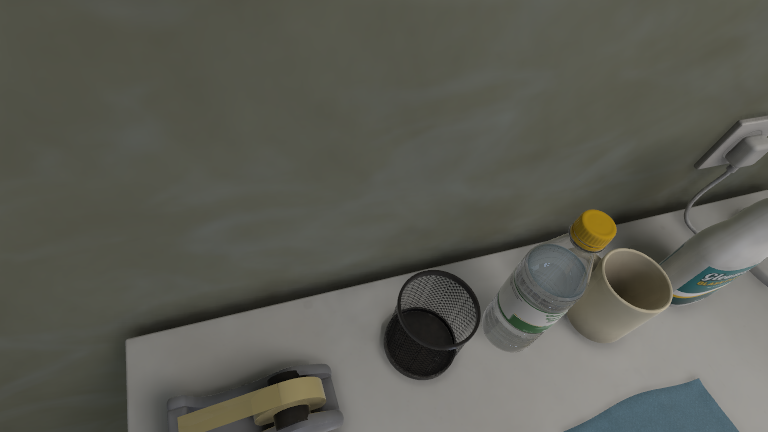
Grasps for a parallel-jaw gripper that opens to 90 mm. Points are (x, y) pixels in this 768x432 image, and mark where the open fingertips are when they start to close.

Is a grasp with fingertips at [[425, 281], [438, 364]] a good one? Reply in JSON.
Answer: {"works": true}

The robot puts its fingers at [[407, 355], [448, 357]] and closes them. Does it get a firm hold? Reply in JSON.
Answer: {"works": false, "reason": "finger_hits_object"}

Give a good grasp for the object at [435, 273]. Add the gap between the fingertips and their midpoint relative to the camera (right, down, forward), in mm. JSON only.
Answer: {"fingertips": [[393, 298], [471, 343]], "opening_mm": 90, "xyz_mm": [49, 106, 469]}

